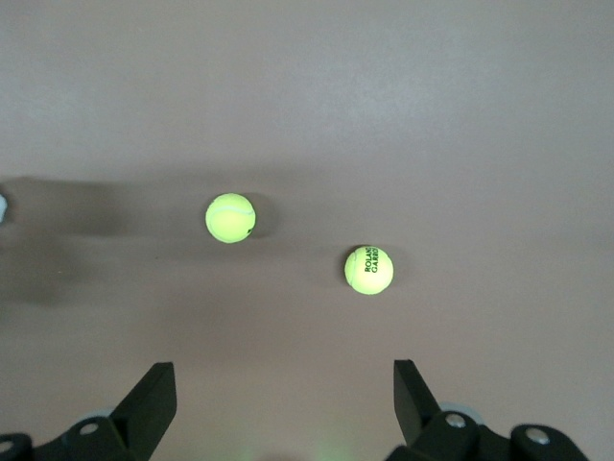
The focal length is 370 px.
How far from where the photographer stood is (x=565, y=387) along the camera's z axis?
0.623 m

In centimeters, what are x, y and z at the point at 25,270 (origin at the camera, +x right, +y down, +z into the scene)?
(-44.8, 6.0, 58.0)

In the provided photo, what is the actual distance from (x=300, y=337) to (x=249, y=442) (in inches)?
9.26

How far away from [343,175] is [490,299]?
0.305 m

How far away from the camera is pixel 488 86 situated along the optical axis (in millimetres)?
498

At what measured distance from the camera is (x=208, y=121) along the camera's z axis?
516mm

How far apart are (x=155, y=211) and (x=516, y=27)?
21.90 inches

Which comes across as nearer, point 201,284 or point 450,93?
point 450,93

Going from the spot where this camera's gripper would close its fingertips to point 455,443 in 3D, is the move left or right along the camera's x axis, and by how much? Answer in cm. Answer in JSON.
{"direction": "right", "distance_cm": 4.8}

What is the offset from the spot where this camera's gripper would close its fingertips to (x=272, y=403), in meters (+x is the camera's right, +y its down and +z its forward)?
(-0.053, 0.239, 0.479)

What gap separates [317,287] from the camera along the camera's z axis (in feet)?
1.909

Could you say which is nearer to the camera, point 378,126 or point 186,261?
point 378,126

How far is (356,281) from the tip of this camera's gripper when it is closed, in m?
0.362

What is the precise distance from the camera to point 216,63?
49.6cm

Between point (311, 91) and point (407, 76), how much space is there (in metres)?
0.130

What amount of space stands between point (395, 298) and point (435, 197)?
16.8cm

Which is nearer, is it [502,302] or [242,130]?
[242,130]

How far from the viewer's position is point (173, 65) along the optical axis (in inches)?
19.56

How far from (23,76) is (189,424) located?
604 millimetres

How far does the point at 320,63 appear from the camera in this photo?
1.619ft

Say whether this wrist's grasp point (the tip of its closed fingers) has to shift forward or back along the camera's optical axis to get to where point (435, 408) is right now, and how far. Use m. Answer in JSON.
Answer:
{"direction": "back", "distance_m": 0.049}

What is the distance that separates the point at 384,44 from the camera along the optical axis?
48.6 cm

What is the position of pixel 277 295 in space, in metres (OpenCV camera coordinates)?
(-0.050, 0.100, 0.586)

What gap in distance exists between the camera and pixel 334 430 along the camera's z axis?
656 mm

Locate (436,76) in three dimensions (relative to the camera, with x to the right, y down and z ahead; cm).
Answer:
(17.0, -20.9, 49.6)
